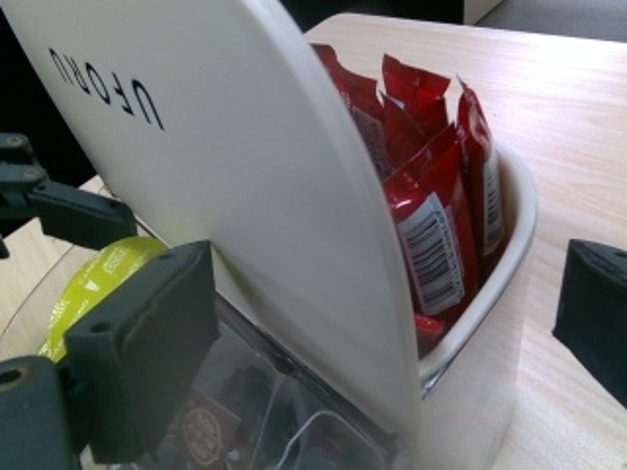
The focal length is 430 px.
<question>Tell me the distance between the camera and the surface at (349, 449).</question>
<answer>~108 mm</answer>
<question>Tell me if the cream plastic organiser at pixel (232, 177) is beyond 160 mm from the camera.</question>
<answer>Nope</answer>
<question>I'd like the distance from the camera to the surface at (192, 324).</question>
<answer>~83 mm</answer>
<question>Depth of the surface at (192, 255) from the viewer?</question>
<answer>~82 mm</answer>
